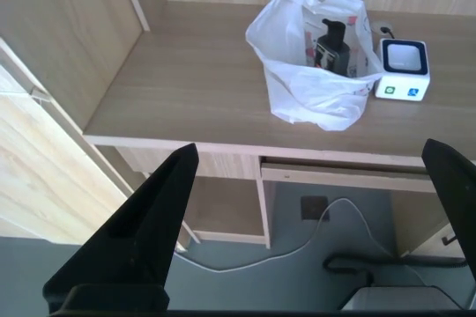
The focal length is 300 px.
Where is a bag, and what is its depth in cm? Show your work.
Location: (320, 97)
Opposite edges: (264, 65), (381, 65)
Size in pixels = 381 - 264 = 117 px
True size ≈ 20.5 cm
Distance from the camera = focal length · true size / size in pixels = 300 · 20.5 / 117 = 52.6 cm
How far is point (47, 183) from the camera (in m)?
0.658
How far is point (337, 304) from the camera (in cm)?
100.3
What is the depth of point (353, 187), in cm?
123.8
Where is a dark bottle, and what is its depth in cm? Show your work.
Location: (331, 48)
Opposite edges: (316, 44), (349, 49)
Size in pixels = √((349 - 316)² + (49 - 44)²) = 33 px
True size ≈ 5.9 cm
Distance from the camera = focal length · true size / size in pixels = 300 · 5.9 / 33 = 53.6 cm
